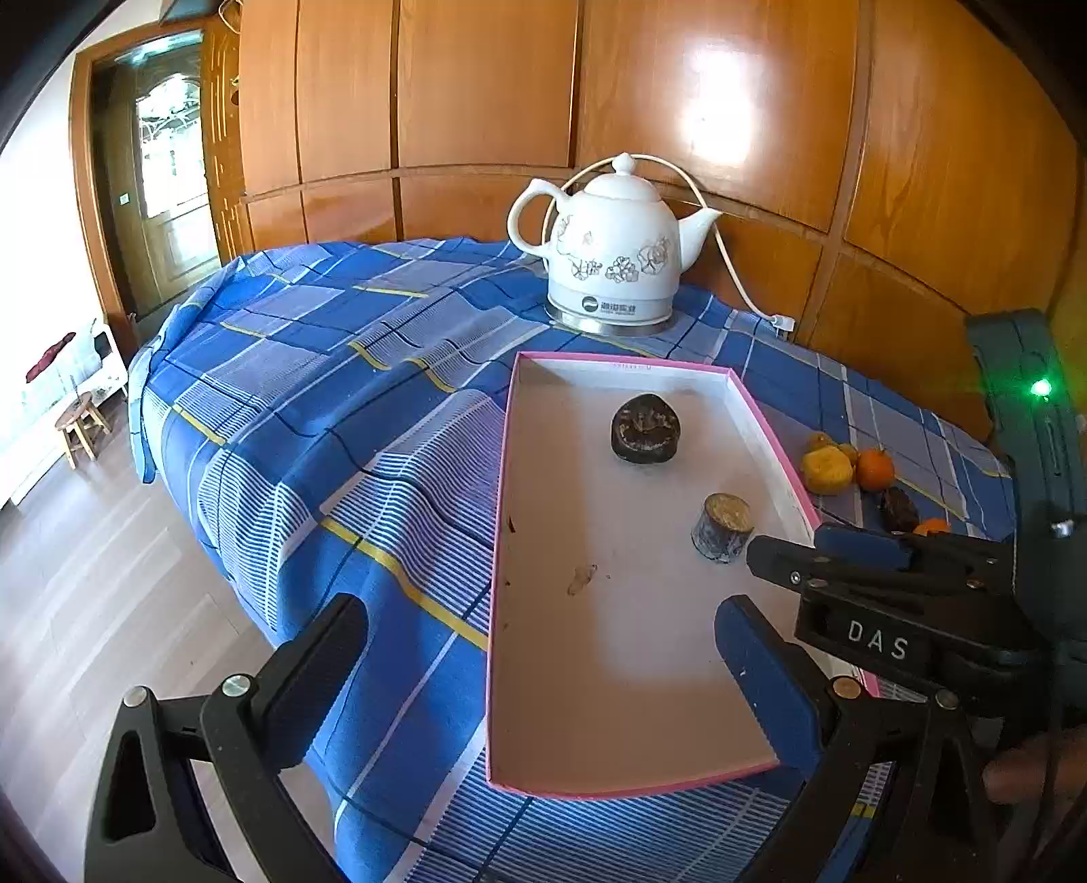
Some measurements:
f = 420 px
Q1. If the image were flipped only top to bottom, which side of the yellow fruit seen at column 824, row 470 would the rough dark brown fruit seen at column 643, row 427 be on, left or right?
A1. left

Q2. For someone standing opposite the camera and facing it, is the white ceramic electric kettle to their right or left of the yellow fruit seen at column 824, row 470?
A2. right

